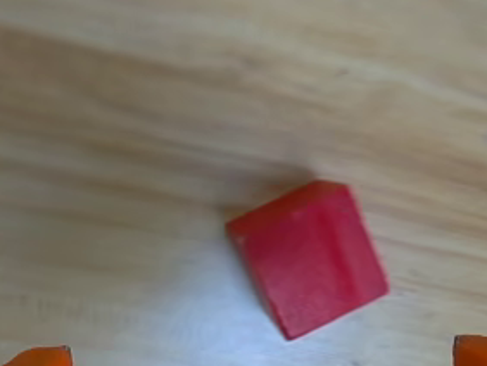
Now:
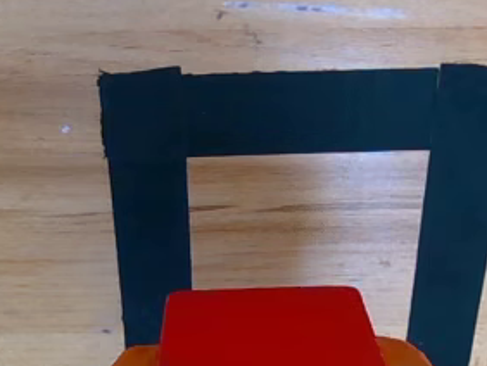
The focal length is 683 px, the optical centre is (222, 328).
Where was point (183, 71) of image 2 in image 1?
out of view
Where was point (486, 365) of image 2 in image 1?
out of view
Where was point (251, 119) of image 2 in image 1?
out of view
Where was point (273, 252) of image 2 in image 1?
out of view
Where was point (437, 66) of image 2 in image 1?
out of view
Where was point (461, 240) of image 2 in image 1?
out of view
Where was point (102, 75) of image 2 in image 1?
out of view
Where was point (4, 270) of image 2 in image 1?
out of view
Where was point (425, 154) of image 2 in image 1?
out of view
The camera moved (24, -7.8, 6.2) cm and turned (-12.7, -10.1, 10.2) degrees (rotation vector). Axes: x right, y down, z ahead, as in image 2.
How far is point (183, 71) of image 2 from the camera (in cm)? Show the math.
Same point in image 1: out of view, so can't triangulate
Depth ~ 16.3 cm
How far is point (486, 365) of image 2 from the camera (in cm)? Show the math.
Same point in image 1: out of view, so can't triangulate
Depth ~ 20.2 cm
